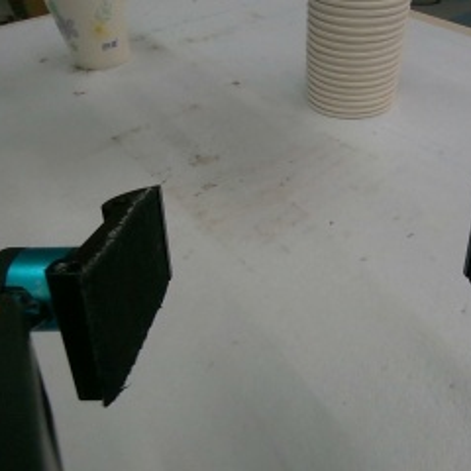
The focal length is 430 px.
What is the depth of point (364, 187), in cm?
26.7
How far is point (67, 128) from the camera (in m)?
0.33
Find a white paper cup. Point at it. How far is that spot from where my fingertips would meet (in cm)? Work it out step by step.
Where the fingertips would meet: at (317, 259), depth ≈ 11.2 cm
White paper cup: at (99, 38), depth ≈ 38.3 cm
Forward = object depth − fingertip depth = 38.3 − 11.2 = 27.1 cm
Right of the fingertips ≈ -17.6 cm
Down from the fingertips ≈ -18.4 cm
Distance = √(forward² + right² + down²) = √(27.1² + (-17.6)² + (-18.4)²) = 37.2 cm
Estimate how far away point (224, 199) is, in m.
0.26
